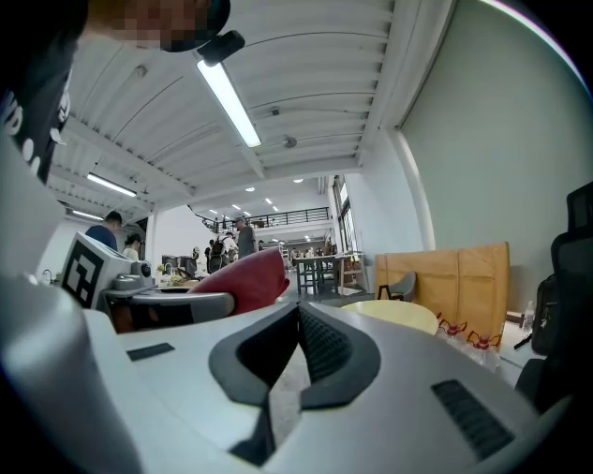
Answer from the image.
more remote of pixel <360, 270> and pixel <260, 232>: Pixel <260, 232>.
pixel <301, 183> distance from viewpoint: 3.93m.
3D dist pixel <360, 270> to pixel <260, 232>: 3.16m.
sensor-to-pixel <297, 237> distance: 4.41m.
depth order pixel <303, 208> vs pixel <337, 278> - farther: Pixel <303, 208>.
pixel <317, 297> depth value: 2.67m.
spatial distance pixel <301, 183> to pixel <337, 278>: 2.79m.
